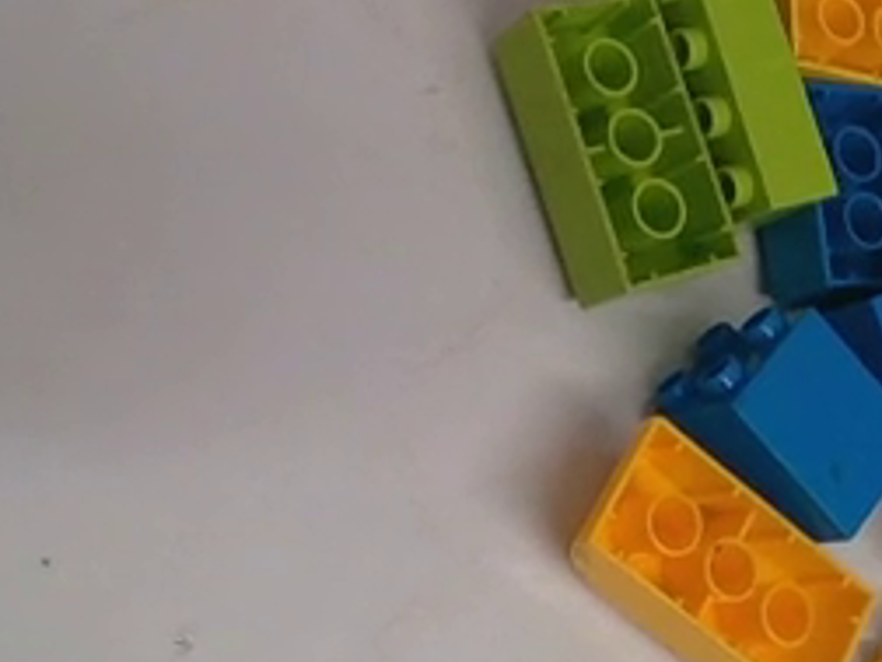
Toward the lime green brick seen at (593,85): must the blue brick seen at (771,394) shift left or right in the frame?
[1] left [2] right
[1] left
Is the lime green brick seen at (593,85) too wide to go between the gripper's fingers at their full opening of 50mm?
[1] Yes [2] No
[2] No
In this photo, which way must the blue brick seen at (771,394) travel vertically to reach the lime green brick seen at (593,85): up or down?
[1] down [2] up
[2] up
